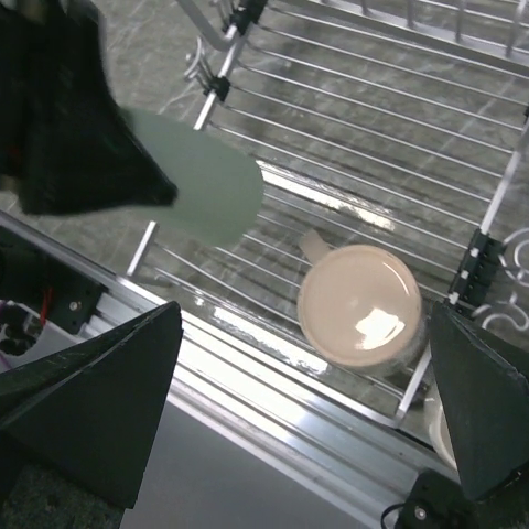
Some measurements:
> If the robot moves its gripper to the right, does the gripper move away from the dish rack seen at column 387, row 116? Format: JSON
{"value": false}
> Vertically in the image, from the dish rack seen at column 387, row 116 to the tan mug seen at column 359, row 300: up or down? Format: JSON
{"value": "down"}
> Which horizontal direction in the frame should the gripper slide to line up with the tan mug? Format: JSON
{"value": "right"}
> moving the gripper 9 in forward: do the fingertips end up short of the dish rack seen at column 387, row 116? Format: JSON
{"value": true}
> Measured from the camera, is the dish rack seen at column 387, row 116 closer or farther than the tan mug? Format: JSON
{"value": "farther"}
